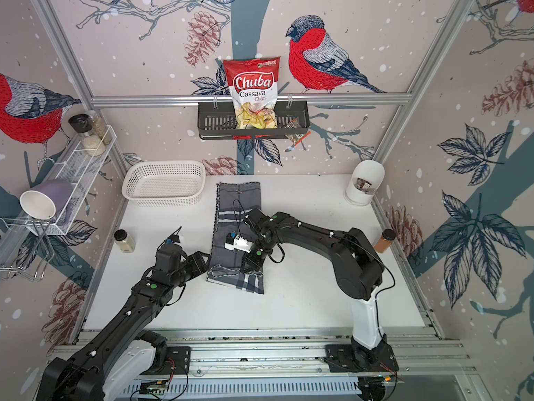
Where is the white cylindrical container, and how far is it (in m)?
(368, 175), 1.079 m
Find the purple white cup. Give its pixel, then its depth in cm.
(41, 201), 61.9 cm
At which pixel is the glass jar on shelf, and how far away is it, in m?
(100, 128), 0.869 m
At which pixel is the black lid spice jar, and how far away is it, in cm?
(82, 124), 79.1 cm
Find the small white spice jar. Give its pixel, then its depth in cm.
(125, 242), 93.1 cm
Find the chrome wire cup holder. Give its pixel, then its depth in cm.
(21, 248), 67.5 cm
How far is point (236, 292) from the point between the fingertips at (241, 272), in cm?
7.5
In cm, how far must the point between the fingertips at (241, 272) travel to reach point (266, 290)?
11.1
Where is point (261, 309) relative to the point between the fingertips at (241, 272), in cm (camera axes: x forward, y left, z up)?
-2.6, -6.5, -11.8
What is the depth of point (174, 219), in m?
1.09
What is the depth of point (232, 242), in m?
0.82
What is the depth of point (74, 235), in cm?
89.0
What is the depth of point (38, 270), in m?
0.65
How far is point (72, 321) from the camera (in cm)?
86.0
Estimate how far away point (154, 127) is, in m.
1.08
